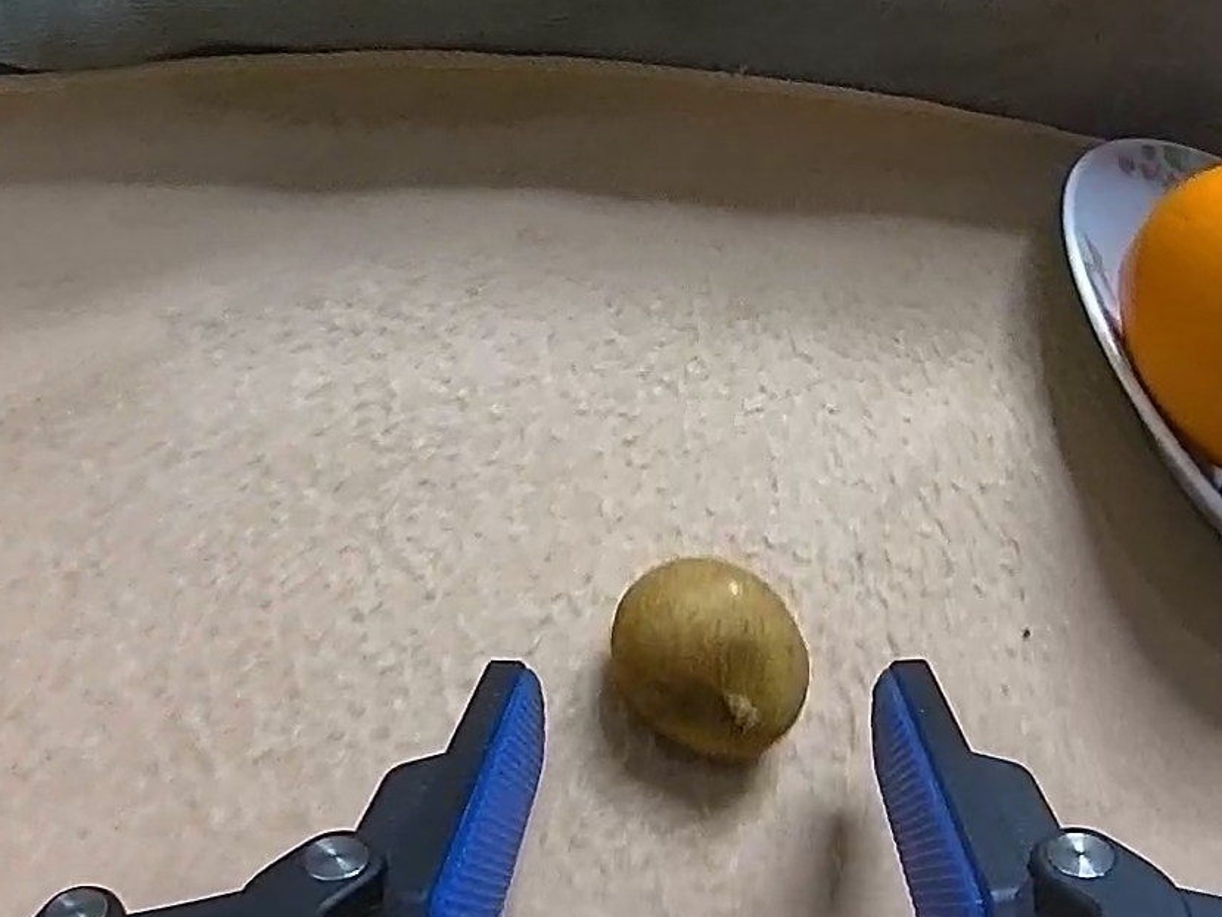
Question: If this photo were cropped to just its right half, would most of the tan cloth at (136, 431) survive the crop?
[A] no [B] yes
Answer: A

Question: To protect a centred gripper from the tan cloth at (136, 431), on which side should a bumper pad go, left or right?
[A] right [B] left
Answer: B

